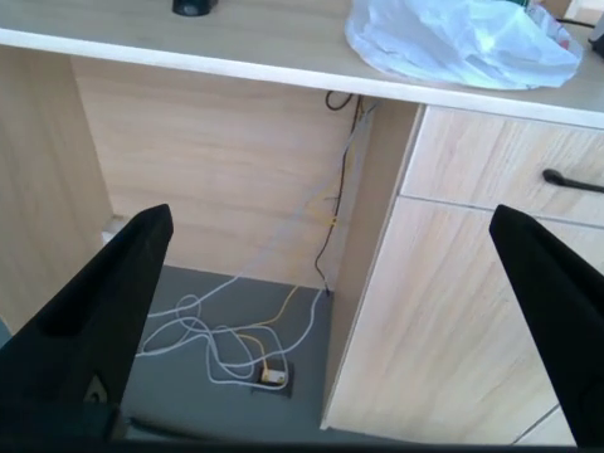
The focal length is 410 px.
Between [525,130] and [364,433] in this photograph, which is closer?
[525,130]

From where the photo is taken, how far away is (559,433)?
0.894 meters

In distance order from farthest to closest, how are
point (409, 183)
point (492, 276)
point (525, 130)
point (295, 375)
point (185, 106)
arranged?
point (295, 375) → point (185, 106) → point (492, 276) → point (409, 183) → point (525, 130)

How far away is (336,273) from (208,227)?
1.341 ft

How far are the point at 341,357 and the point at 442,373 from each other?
0.198 m

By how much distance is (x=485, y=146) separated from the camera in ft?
1.544

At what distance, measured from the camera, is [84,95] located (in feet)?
3.165

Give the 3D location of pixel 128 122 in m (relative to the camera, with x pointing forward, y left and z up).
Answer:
(1.001, 0.417, 0.251)

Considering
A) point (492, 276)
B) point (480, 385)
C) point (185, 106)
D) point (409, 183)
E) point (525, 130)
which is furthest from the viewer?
point (185, 106)

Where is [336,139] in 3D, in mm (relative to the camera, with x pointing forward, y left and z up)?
(973, -83, 205)

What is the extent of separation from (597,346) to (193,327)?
1186mm

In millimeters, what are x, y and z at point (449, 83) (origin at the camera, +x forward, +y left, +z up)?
(437, -158, 152)

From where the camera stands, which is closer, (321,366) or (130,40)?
(130,40)

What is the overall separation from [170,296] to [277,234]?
0.380 metres

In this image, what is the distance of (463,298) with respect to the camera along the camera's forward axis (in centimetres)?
64.7

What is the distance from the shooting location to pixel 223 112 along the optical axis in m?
0.960

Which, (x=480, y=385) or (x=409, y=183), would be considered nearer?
(x=409, y=183)

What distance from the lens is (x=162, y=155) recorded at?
1054 millimetres

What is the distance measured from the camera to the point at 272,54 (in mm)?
464

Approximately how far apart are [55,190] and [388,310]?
2.562ft

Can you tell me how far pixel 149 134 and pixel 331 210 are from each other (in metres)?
0.501

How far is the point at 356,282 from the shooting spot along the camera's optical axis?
777 mm

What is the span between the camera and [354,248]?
91.2cm
